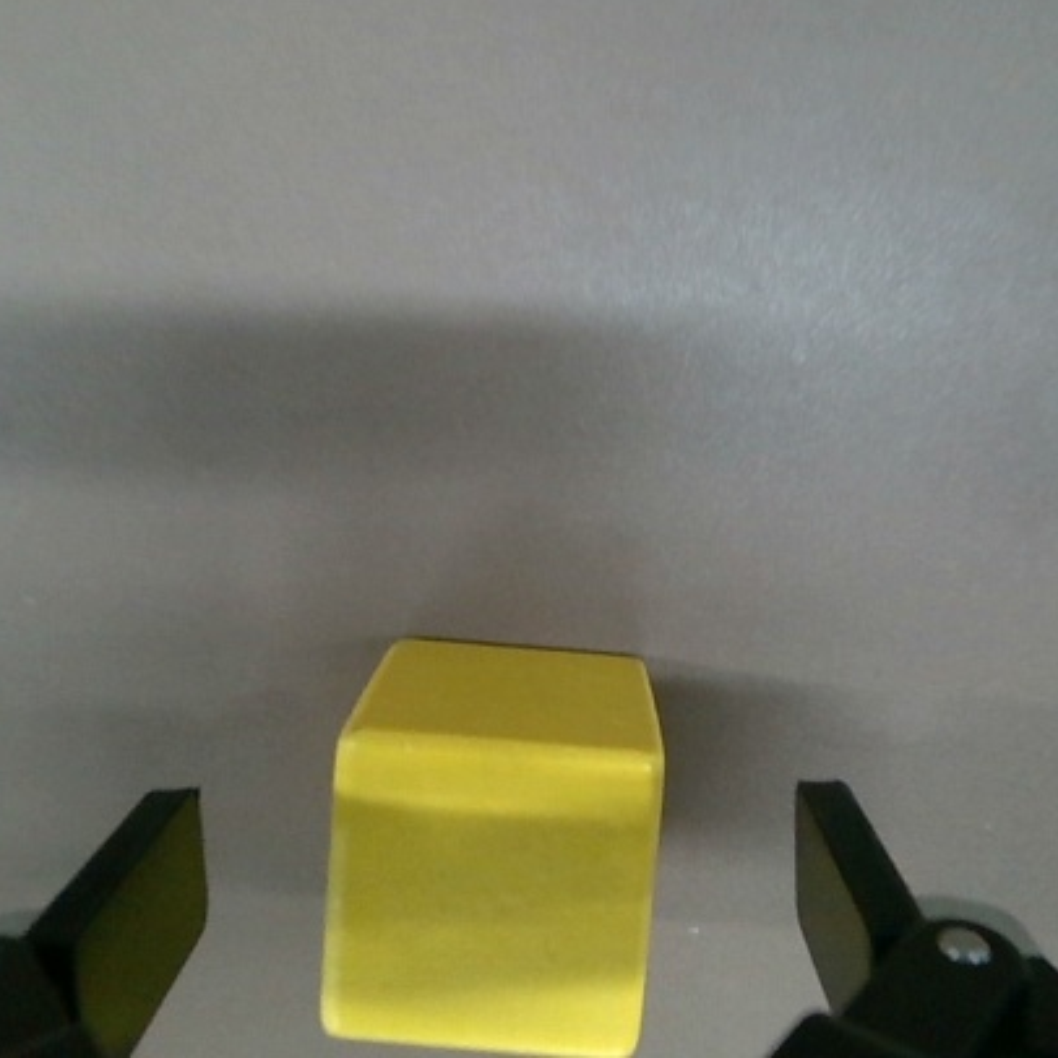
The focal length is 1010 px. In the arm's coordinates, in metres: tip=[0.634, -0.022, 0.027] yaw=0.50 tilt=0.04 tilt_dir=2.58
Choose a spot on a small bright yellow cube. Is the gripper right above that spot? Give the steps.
Small bright yellow cube: at (499, 770)
Spot straight below the gripper: (500, 803)
Gap right in the image ≈ 0.000 m
Gap up in the image ≈ 0.010 m
Image right, in the arm's axes = (cos(yaw), sin(yaw)) = (cos(0.50), sin(0.50)) = (0.878, 0.479)
Image up, in the arm's axes = (-sin(yaw), cos(yaw)) = (-0.479, 0.878)
Move = gap right * image right + gap up * image up = 0.000 * (0.878, 0.479) + 0.010 * (-0.479, 0.878) = (-0.005, 0.009) m
New position = tip + move = (0.634, -0.022) + (-0.005, 0.009) = (0.629, -0.013) m
Length of the move = sqrt((-0.005)^2 + 0.009^2) = 0.010 m
Lined up (within 0.02 m)? 0.010 < 0.02, so yes
